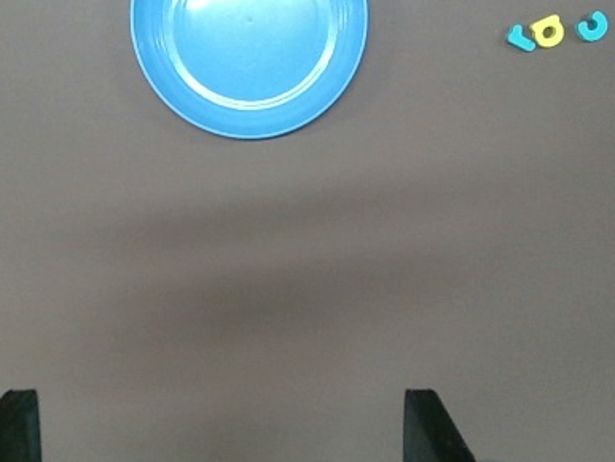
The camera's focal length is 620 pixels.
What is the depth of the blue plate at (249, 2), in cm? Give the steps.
Real size ≈ 19.8 cm
Opposite edges: (131, 17), (367, 17)
Apparent size = 367 - 131 = 236 px
Distance from the camera = focal length * real size / apparent size = 620 * 19.8 / 236 = 52.0 cm
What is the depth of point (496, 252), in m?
0.57
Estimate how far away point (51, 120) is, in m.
0.55
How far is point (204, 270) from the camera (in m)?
0.58
